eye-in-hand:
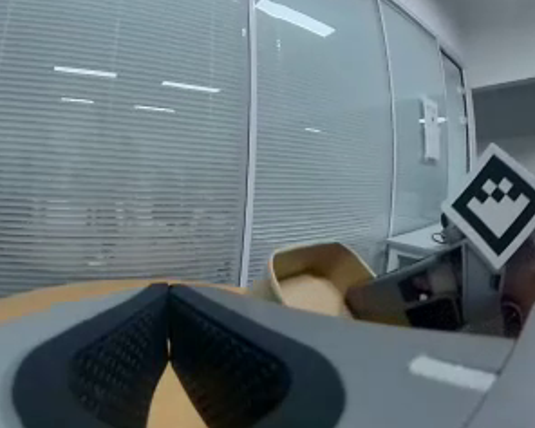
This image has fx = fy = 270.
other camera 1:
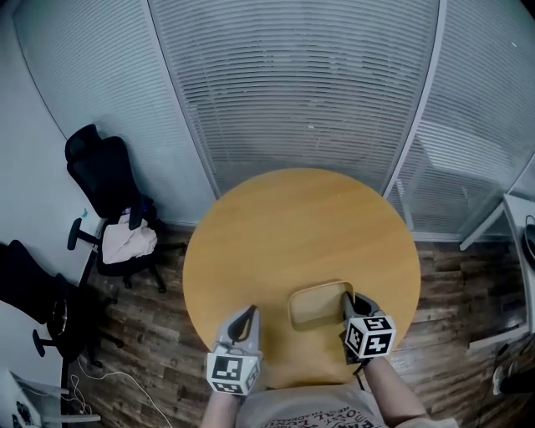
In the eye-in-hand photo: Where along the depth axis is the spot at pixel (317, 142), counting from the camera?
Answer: 1.29 m.
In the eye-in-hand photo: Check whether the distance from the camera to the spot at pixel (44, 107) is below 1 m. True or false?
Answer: True.
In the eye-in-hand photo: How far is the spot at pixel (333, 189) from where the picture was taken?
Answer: 1.41 m.
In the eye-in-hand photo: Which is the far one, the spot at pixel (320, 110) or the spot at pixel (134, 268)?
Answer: The spot at pixel (320, 110).
